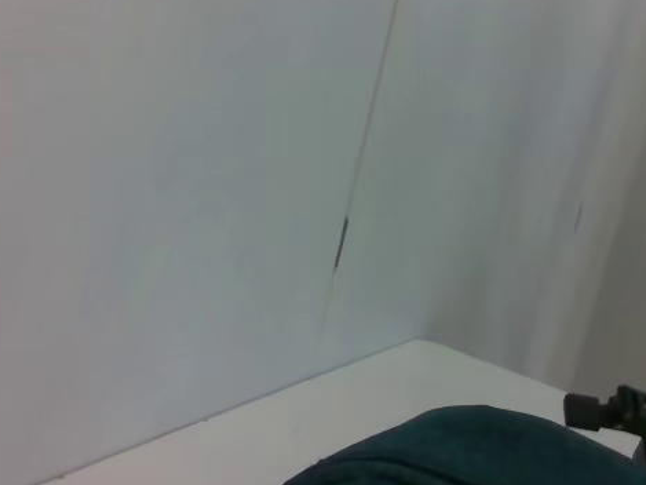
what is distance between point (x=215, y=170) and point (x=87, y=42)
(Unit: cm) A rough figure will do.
Estimated: 13 cm.
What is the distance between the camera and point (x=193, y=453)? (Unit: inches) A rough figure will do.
I'd estimate 21 in.
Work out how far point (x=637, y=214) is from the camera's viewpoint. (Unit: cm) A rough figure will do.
Estimated at 155 cm.
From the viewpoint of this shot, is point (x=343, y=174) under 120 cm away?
yes
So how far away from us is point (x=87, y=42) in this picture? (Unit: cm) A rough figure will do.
Close to 40 cm.
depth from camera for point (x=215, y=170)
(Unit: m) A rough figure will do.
Roughly 0.51 m from the viewpoint.
